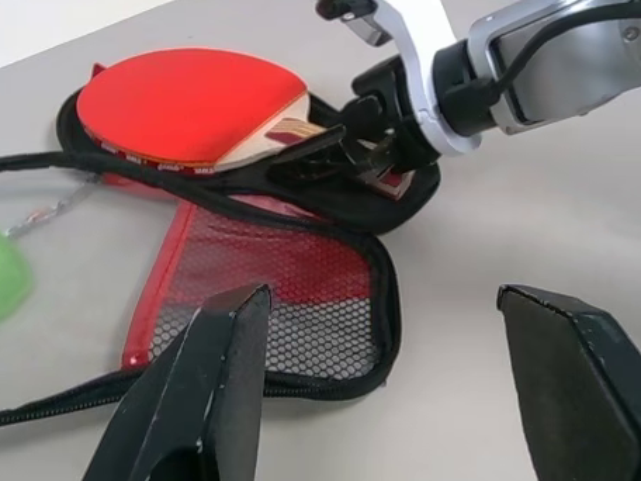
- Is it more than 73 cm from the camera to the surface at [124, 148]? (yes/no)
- No
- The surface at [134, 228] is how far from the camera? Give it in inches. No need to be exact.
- Roughly 13 in
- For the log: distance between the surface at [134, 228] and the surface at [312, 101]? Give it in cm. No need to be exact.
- Roughly 18 cm
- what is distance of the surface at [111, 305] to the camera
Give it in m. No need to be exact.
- Roughly 0.27 m
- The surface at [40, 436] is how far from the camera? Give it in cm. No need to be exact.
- Roughly 22 cm
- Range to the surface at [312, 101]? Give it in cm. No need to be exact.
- Roughly 43 cm
